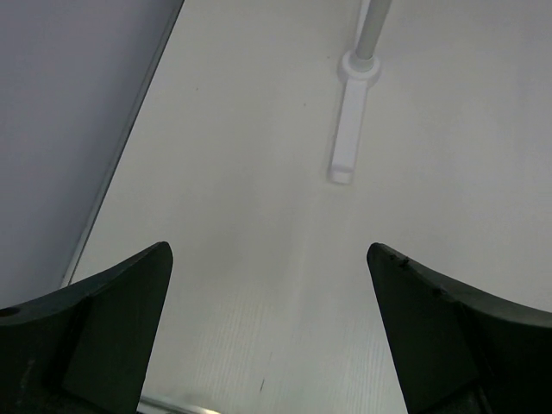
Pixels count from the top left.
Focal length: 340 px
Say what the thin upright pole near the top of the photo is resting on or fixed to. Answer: The grey pole is set in a round collar on a white bar that lies on the pale surface.
what is distance between the spot at (259, 129) and the point at (34, 362)
No need to be exact. Spell it out. Answer: Eighteen inches.
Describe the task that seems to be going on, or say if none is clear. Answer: Unclear; the open gripper holds nothing
how much farther is the point at (116, 134) compared to the point at (62, 95)
No need to be exact. Spell it out. Answer: Four inches.
Estimate depth: the spot at (259, 129). No need to be exact. Spell it out. Answer: Nineteen inches.
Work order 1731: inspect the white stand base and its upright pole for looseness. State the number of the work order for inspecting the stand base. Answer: The work order number is 1731.
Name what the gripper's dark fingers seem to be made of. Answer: Black plastic or rubber
Please report the distance between the lens and the point at (439, 167). No need to be exact. Spell it out. Answer: Eighteen inches.
